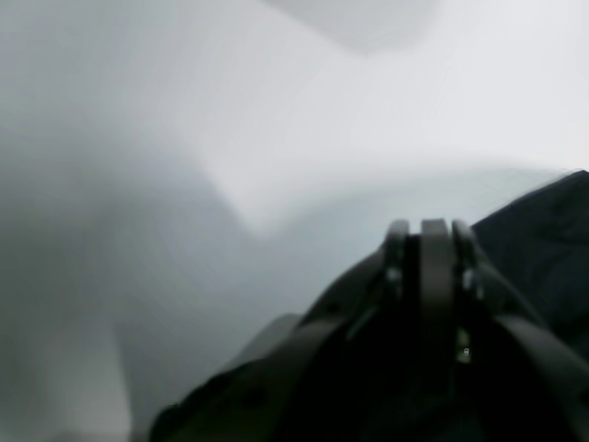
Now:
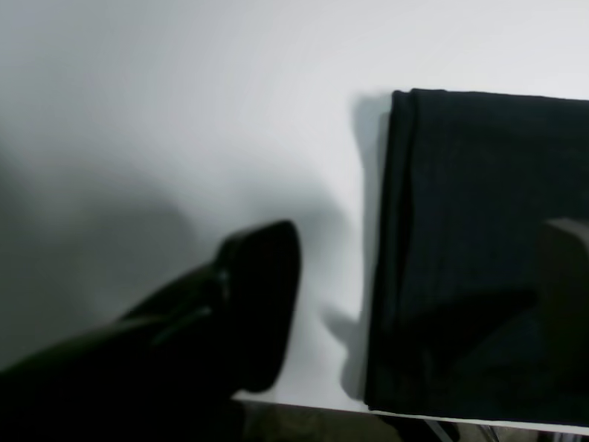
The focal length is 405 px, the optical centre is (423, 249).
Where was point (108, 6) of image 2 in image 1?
out of view
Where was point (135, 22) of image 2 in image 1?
out of view
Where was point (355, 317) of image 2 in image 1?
out of view
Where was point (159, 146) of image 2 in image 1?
out of view
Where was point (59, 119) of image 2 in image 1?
out of view
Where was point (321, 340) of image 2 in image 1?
out of view
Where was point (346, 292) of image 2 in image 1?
out of view
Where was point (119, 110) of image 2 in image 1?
out of view
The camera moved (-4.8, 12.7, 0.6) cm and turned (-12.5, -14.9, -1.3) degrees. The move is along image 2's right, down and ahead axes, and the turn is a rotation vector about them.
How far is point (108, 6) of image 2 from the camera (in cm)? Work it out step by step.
Match in image 1: out of view, so can't triangulate
Depth ~ 23.3 cm
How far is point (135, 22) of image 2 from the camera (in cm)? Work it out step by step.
Match in image 1: out of view, so can't triangulate
Depth ~ 23.1 cm
